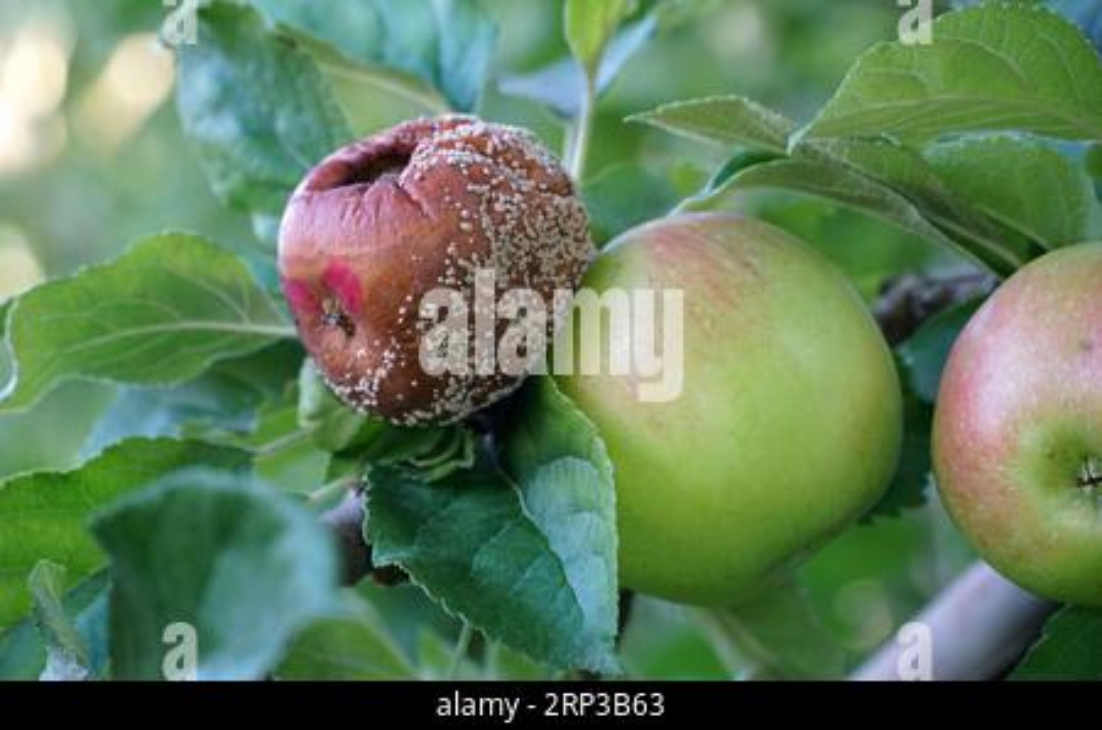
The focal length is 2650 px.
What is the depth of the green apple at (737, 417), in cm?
50.8
